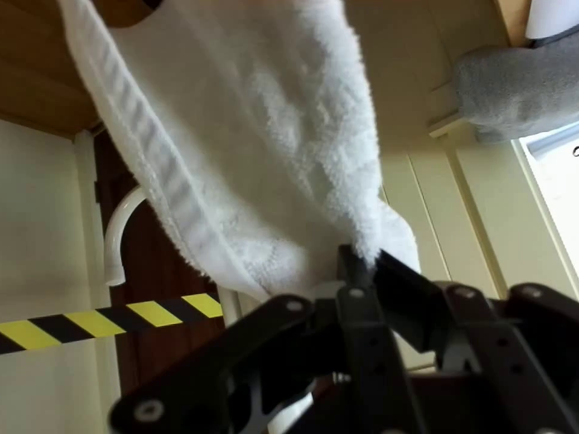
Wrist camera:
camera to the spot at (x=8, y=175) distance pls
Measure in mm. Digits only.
1711

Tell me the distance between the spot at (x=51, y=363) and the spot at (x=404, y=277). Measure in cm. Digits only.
172.0

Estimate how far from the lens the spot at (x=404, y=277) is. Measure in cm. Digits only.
13.8

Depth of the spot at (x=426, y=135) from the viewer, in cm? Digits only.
98.1

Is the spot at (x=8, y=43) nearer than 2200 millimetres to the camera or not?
yes

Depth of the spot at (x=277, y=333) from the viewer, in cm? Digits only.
10.7

